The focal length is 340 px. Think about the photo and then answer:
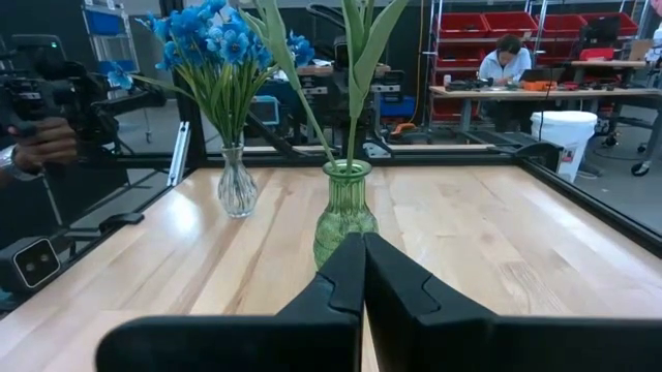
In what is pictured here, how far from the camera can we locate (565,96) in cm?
283.9

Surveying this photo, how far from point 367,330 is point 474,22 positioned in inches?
178.19

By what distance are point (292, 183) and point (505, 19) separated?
14.299 ft

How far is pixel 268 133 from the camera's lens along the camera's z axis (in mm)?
740

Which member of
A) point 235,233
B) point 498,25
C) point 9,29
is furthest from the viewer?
point 498,25

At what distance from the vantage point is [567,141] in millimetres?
2497

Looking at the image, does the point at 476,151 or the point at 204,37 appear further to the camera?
the point at 476,151

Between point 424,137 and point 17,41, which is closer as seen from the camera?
point 17,41

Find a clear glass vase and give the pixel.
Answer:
(237, 182)

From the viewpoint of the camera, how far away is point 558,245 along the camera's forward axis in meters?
0.433

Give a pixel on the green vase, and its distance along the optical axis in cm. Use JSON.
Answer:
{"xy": [345, 212], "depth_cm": 33.2}

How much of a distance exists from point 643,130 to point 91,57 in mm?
5336

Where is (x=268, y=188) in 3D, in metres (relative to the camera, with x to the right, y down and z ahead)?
(-0.123, 0.001, 0.642)

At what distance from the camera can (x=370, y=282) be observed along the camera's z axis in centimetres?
8.7

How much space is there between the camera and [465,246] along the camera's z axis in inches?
17.16

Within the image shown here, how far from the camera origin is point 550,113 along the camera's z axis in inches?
102.62

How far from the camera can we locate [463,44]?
13.075 feet

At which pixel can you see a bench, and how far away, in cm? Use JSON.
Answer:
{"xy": [507, 94], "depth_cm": 285.2}

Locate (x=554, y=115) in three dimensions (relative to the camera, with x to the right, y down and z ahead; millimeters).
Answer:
(1707, -559, 2549)

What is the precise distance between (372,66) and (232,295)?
269mm
